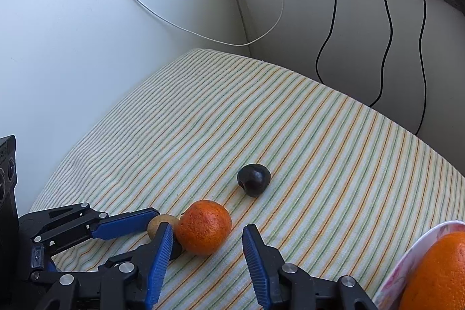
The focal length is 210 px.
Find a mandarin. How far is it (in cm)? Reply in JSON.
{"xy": [203, 226], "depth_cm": 12.2}
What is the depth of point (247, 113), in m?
0.194
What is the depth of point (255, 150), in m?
0.172
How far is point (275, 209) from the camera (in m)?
0.142
